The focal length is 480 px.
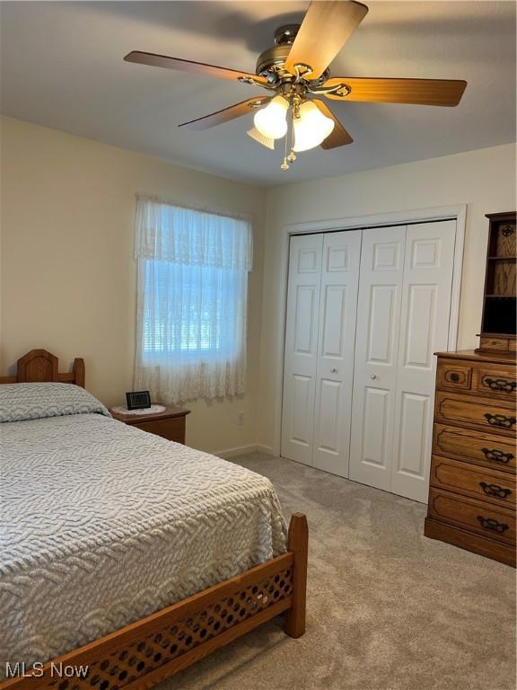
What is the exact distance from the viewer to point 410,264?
3.51m

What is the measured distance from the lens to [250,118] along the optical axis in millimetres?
2699

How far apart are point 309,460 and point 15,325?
8.32 ft

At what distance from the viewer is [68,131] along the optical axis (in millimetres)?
3104

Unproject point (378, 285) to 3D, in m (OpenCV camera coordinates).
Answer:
(0.91, -0.46, 3.70)

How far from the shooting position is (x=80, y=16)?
1789mm

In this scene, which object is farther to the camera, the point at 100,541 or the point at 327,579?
the point at 327,579

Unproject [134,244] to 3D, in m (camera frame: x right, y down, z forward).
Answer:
(-0.91, -0.73, 3.55)

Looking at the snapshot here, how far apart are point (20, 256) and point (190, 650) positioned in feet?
8.00

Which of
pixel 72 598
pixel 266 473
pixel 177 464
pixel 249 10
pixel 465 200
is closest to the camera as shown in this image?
pixel 72 598

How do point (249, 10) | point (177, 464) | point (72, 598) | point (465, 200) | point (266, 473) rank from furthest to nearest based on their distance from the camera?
1. point (266, 473)
2. point (465, 200)
3. point (177, 464)
4. point (249, 10)
5. point (72, 598)

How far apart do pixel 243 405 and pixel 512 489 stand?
239 cm

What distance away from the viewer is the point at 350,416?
390 centimetres

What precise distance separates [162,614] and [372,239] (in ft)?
9.81

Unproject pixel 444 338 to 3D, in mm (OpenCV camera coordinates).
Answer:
(1282, -46, 3336)

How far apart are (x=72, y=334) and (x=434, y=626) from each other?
8.83 feet

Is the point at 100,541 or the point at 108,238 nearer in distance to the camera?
the point at 100,541

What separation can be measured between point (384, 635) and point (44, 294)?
106 inches

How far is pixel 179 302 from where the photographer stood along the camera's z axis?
150 inches

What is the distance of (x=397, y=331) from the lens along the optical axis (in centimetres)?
361

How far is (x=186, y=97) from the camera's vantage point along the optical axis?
2.48 meters

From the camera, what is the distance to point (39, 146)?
9.96 ft

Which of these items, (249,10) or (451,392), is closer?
(249,10)
